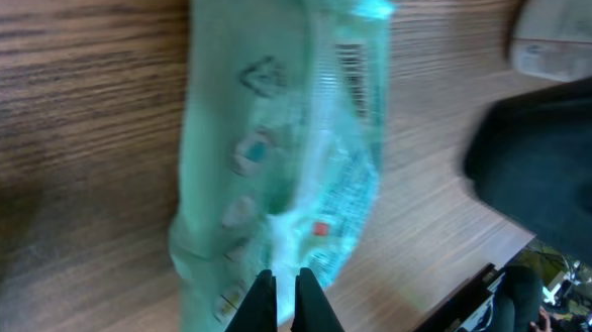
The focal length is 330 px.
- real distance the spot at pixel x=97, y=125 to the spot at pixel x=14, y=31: 1.0 in
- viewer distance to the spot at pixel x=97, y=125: 3.3 in
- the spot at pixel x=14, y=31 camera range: 2.7 in
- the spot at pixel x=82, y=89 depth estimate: 3.1 in
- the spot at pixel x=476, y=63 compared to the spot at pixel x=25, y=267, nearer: the spot at pixel x=25, y=267
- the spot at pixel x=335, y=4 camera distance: 3.8 in
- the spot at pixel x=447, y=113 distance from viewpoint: 7.7 in
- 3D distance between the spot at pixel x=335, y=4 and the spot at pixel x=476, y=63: 5.1 in
